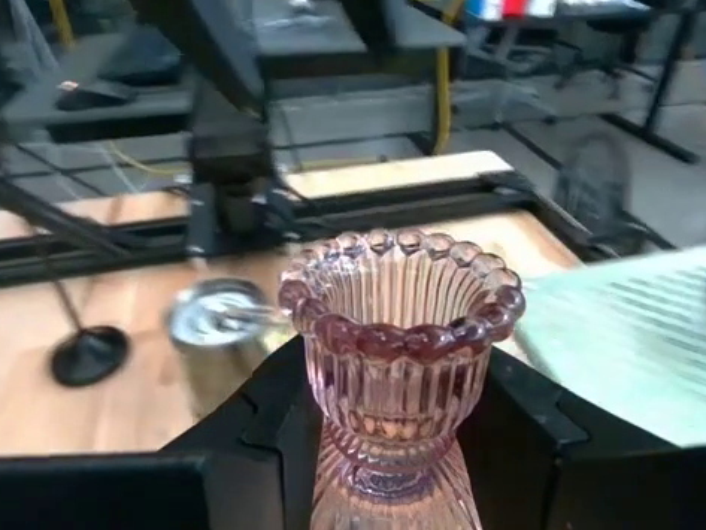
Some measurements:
Is the gap between the camera and the spot at x=470, y=357 smaller than 90 mm?
Answer:
Yes
What is the true 3D distance from the spot at x=412, y=209 to the spot at x=120, y=326? No need to be exact.
Answer:
361 mm
Need depth of the spot at x=412, y=209 from the camera. No need to be exact.
Answer:
615 mm
The spot at x=678, y=90 or the spot at x=0, y=333: which one is nearer the camera?
Answer:
The spot at x=0, y=333
whats closer to the camera the spot at x=11, y=403 or the spot at x=120, y=326
Answer:
The spot at x=11, y=403
What is the true 3D distance from the spot at x=470, y=357 to the spot at x=0, y=333? No need to be exact.
Answer:
535 mm
